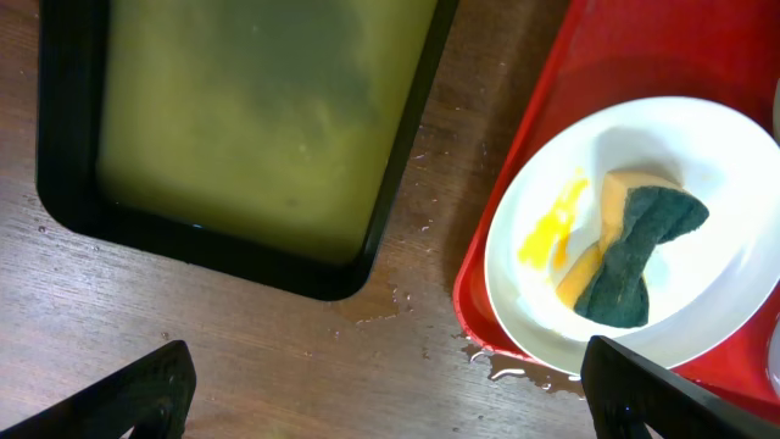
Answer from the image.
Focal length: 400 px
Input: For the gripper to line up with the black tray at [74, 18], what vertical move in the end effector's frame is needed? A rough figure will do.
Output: Move 8 centimetres up.
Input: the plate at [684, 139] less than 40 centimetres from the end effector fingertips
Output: Yes.
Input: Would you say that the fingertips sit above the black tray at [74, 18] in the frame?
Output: No.
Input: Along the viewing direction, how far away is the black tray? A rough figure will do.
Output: The black tray sits about 20 centimetres away.
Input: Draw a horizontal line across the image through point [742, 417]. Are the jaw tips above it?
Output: Yes.
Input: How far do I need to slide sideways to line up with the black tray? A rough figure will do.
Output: 16 centimetres left, approximately.
